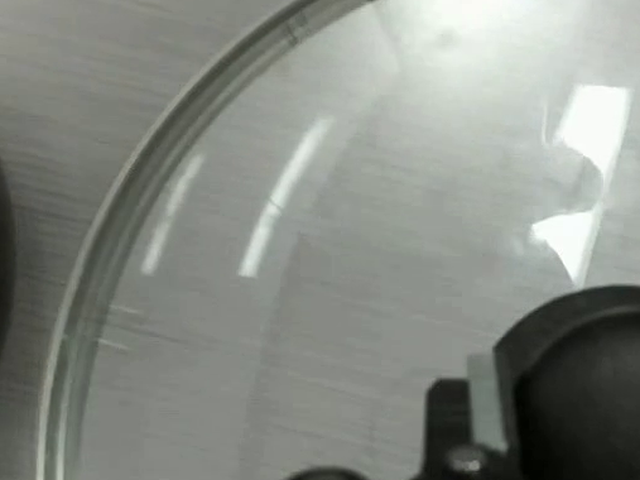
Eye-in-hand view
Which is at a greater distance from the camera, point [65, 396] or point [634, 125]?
Point [634, 125].
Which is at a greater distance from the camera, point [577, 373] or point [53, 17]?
Point [53, 17].
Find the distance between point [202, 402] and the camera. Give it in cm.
~37.5 cm.
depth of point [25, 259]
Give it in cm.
~39.2 cm.
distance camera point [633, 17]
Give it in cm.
~37.4 cm.
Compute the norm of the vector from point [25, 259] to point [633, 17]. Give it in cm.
~26.4 cm.
